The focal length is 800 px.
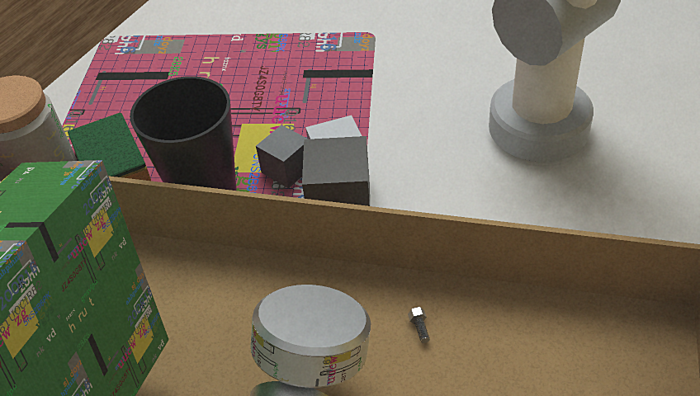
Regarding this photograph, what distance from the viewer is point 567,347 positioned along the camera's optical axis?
0.644 meters

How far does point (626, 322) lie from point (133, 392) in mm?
392

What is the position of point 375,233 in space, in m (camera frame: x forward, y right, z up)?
(0.682, 0.021, -0.030)

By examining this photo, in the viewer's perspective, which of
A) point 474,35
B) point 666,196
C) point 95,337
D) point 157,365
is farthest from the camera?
point 474,35

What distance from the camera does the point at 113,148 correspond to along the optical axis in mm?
805

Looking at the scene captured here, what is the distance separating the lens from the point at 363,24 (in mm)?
968

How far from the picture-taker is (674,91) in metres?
0.849

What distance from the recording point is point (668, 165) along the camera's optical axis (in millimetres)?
777

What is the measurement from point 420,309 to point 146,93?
0.314m

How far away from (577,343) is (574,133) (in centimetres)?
22.0

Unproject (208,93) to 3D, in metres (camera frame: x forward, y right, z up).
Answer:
(0.746, -0.132, 0.097)

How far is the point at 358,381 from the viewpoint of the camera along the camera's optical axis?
63.6 centimetres

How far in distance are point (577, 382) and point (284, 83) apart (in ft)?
1.514

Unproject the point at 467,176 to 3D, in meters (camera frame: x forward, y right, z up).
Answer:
(0.785, 0.115, 0.021)

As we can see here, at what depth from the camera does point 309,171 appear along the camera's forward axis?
2.367 ft

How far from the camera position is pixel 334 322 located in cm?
56.8

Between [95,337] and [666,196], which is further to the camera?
[666,196]

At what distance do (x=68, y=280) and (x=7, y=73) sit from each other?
702 mm

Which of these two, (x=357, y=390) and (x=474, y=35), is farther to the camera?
(x=474, y=35)

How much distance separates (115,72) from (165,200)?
0.291 metres

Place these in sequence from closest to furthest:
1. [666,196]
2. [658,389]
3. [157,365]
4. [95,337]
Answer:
[95,337], [658,389], [157,365], [666,196]

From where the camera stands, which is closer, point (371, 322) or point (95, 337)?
point (95, 337)

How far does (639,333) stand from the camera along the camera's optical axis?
2.128 feet
